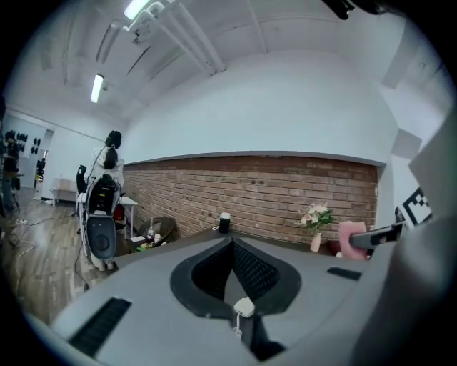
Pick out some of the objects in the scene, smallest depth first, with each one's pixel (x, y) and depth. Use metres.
1. white flower bouquet: [317, 216]; 0.533 m
2. pink flower vase: [315, 241]; 0.550 m
3. clear bottle: [150, 234]; 1.026 m

